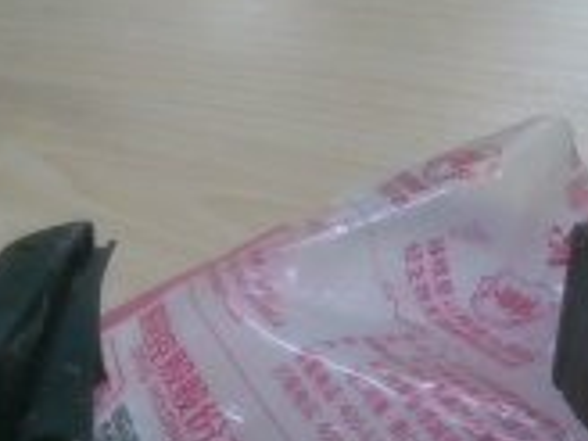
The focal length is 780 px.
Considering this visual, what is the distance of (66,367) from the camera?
0.08 m

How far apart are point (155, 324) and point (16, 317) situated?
0.10 metres

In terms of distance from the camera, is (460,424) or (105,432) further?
(105,432)

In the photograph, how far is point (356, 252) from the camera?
178 mm

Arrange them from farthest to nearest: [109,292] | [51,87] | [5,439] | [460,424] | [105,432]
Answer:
[51,87]
[109,292]
[105,432]
[460,424]
[5,439]

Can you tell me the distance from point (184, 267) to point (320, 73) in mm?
134

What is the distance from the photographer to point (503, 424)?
132 millimetres

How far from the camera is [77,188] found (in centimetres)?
30.9

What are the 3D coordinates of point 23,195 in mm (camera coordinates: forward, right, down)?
(309, -109, -10)

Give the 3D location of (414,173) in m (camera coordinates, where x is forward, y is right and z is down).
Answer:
(0.194, 0.029, -0.012)

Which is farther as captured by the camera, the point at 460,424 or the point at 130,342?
the point at 130,342

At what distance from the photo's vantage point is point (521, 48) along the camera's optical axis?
0.35 meters

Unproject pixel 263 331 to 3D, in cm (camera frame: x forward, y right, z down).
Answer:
(15.9, -0.6, 2.3)

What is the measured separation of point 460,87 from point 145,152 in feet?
0.45

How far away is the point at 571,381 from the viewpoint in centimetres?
9.9

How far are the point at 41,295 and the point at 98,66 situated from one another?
0.33 meters

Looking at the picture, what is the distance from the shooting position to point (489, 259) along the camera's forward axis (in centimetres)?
17.8

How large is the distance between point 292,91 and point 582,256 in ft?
0.86

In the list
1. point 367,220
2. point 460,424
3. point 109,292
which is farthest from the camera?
point 109,292

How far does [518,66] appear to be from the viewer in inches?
13.46

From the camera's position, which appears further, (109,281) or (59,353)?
(109,281)

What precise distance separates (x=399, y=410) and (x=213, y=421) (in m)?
0.04

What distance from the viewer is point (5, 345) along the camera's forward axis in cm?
7.0
